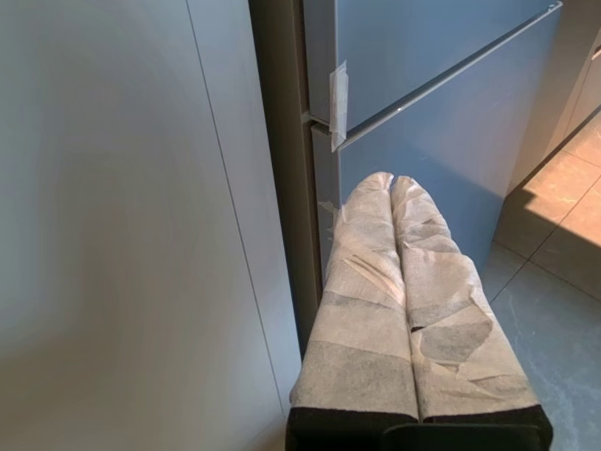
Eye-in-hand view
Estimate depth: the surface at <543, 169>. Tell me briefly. The camera sees the surface at <543, 169> at a depth of 165.9cm.
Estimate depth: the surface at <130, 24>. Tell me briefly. The camera sees the surface at <130, 24> at a depth of 38.6cm.
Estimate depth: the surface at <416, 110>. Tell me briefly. The camera sees the surface at <416, 110> at a depth of 62.3cm.
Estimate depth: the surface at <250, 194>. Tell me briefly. The camera sees the surface at <250, 194> at a depth of 60.3cm.
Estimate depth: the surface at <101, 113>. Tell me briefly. The camera sees the surface at <101, 113> at a depth of 40.1cm.
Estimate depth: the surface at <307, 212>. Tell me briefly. The camera sees the surface at <307, 212> at a depth of 67.6cm.
